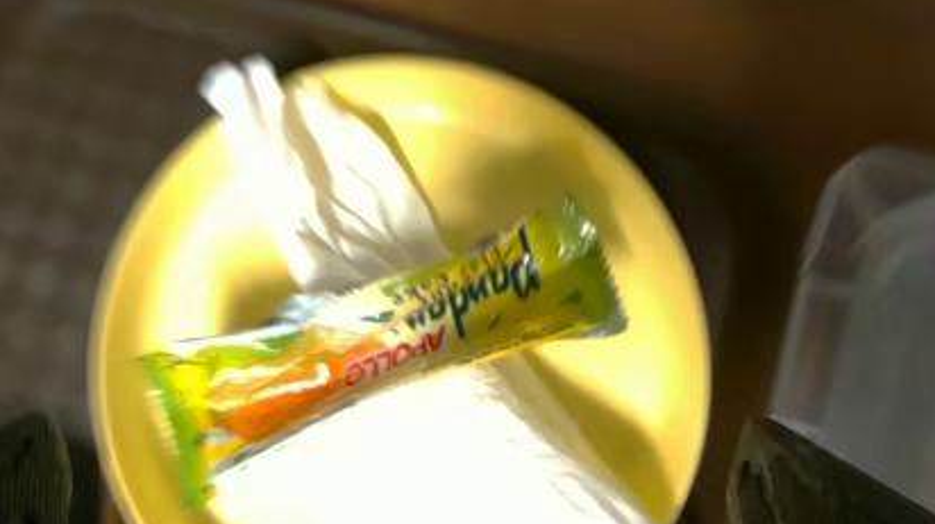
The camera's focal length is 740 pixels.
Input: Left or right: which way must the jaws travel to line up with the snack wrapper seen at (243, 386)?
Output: left
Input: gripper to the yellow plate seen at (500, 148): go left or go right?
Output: right
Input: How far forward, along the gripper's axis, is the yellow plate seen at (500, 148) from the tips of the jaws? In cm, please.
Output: 15.7cm
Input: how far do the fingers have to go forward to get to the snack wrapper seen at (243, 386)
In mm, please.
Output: 95mm
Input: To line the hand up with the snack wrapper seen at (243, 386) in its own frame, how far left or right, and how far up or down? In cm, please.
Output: left: 4.1cm, then down: 5.9cm
